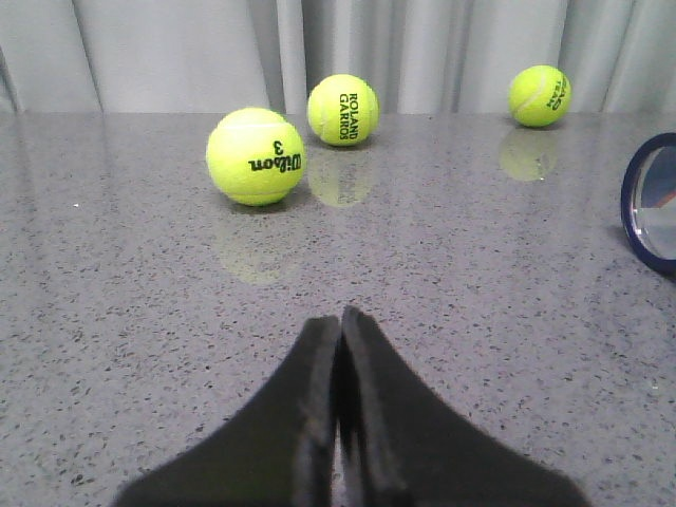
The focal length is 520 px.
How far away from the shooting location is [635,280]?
29.6cm

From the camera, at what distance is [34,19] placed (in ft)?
1.84

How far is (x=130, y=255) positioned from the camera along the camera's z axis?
312 mm

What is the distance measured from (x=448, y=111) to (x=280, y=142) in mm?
375

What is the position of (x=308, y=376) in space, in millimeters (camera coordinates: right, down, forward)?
(-5, 24, 85)

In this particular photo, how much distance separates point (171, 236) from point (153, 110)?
0.34m

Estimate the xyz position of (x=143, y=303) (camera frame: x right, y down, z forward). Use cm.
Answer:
(-9.9, 3.6, 26.6)

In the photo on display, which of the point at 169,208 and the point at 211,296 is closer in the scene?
the point at 211,296

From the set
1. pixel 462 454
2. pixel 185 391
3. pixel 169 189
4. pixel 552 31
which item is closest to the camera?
pixel 462 454

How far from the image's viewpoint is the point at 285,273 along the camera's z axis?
0.967 ft

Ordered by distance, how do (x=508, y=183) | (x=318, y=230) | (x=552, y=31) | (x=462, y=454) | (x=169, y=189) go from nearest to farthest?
(x=462, y=454) < (x=318, y=230) < (x=169, y=189) < (x=508, y=183) < (x=552, y=31)

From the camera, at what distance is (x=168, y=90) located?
2.007 feet

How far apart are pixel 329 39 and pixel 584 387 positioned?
50.9 cm

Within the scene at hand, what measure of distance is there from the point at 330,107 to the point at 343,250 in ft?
0.67

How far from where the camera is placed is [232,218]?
360mm

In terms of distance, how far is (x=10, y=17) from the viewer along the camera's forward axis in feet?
1.83

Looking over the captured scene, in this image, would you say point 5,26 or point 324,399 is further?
point 5,26

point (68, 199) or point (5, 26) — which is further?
point (5, 26)

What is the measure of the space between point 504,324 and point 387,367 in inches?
7.26

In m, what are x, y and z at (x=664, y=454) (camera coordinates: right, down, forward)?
(0.116, 0.079, 0.187)

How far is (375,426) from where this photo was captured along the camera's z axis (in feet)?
0.23

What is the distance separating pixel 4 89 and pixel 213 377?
55.2 centimetres

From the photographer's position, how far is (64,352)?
23.2 cm
